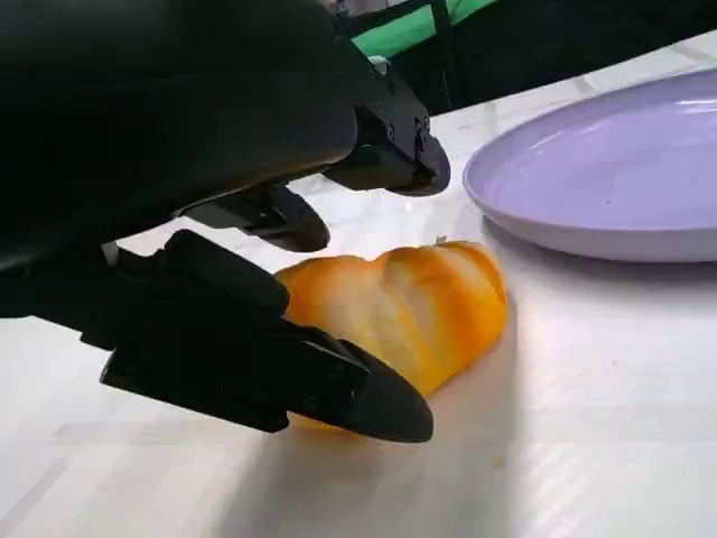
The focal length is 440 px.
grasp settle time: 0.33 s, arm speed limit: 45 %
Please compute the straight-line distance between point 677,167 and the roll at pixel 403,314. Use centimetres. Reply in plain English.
approx 18 cm
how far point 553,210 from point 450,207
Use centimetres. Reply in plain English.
Estimated: 7 cm.
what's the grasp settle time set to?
The grasp settle time is 0.33 s.
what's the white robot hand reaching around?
The hand is black; an orange-and-cream bread-like item.
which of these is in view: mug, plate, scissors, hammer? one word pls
Plate
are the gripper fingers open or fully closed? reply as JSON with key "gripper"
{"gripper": "open"}
